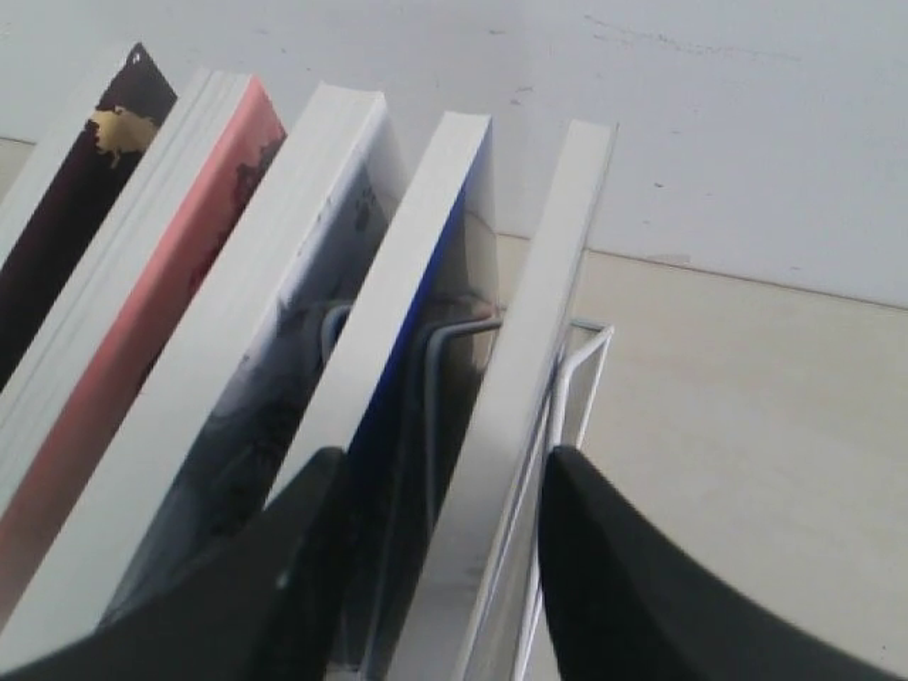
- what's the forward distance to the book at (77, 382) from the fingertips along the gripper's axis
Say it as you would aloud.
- four centimetres
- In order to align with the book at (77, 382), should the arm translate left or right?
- left
